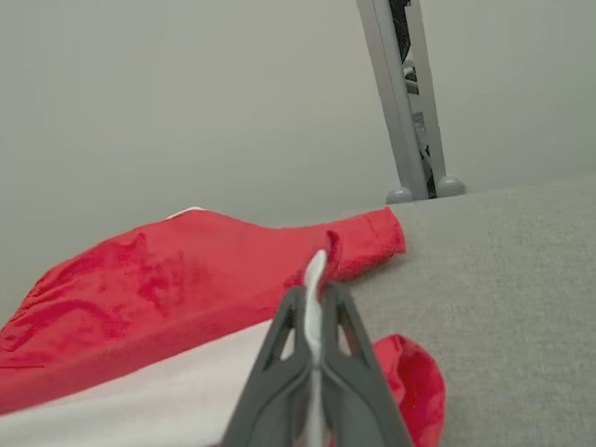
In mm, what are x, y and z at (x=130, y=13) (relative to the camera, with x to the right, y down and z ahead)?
(-221, -278, 626)

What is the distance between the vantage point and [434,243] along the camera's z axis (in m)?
0.311

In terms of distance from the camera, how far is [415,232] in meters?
0.330

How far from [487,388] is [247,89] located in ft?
1.780

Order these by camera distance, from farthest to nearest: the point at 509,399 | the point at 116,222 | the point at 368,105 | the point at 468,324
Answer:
1. the point at 116,222
2. the point at 368,105
3. the point at 468,324
4. the point at 509,399

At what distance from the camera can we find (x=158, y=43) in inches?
25.24

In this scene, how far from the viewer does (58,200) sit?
838mm

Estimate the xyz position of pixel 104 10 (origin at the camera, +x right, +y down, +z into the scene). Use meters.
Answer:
(-0.258, -0.284, 0.632)

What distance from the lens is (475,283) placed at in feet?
0.848

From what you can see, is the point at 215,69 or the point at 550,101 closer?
the point at 550,101

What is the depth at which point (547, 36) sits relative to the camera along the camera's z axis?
1.732 feet

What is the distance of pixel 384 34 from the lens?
577mm

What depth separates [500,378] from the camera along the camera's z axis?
0.648 ft

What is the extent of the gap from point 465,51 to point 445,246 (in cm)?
36.0

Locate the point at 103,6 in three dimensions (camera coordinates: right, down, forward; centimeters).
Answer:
(-26.0, -28.8, 63.0)

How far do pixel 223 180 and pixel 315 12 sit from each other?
283 mm

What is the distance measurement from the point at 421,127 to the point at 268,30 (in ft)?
0.790

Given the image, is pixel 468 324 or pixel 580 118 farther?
pixel 580 118

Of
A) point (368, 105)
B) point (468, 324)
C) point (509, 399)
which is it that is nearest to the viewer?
point (509, 399)

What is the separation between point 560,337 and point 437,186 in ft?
1.573

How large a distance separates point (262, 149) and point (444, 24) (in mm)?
293

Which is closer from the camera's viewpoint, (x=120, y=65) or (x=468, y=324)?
(x=468, y=324)

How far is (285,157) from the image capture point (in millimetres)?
688
